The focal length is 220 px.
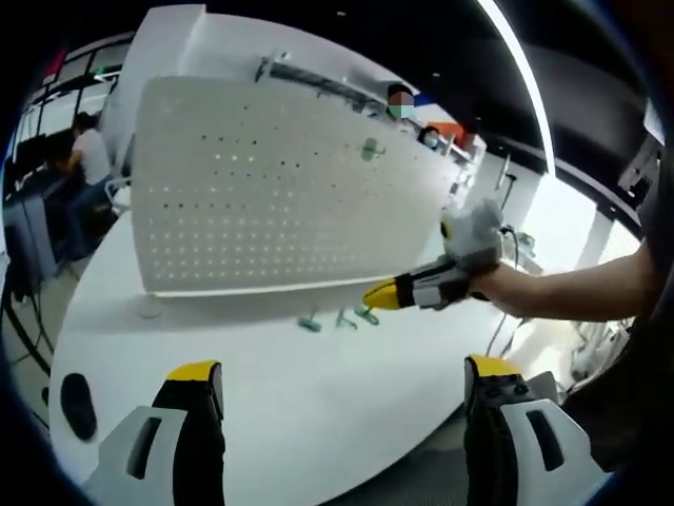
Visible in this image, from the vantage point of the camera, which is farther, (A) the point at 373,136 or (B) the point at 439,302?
(A) the point at 373,136

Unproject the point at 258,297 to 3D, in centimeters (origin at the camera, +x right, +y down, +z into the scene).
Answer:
(-16.1, 8.0, 41.6)

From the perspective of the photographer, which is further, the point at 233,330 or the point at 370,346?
the point at 370,346

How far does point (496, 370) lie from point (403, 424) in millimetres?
263

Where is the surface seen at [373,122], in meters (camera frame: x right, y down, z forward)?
(0.060, -0.244, 0.352)

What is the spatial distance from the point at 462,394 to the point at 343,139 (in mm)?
513

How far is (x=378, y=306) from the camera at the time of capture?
0.859 ft

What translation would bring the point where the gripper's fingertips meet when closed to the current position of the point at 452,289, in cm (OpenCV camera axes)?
(12.6, -1.5, 9.9)

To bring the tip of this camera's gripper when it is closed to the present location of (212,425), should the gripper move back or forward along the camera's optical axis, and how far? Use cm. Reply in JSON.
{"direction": "back", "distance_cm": 7.0}

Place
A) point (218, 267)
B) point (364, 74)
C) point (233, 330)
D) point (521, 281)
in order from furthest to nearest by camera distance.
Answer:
point (364, 74), point (218, 267), point (233, 330), point (521, 281)

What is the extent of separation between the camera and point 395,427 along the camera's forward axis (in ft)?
0.816

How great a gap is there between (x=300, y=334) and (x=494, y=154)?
575.7 cm

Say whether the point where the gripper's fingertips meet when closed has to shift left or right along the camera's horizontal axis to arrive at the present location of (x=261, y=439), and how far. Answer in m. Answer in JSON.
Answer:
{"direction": "left", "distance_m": 0.092}

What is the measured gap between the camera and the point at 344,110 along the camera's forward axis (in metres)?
0.314

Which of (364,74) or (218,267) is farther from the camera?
(364,74)

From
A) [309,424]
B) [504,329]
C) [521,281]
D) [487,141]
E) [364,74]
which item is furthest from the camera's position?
[487,141]

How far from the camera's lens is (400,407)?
283 millimetres

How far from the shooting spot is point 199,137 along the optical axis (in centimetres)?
23.2

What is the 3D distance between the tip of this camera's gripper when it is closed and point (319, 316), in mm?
309

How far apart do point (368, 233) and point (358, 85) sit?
3.017 m

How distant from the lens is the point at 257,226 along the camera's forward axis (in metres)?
0.357

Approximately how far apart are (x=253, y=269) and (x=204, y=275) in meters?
0.094

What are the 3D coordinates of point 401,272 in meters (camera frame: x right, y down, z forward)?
(0.187, 0.046, 0.663)

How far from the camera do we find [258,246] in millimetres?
378

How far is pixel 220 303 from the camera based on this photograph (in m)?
0.367

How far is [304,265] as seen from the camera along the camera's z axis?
456 millimetres

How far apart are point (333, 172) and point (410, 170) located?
0.194 metres
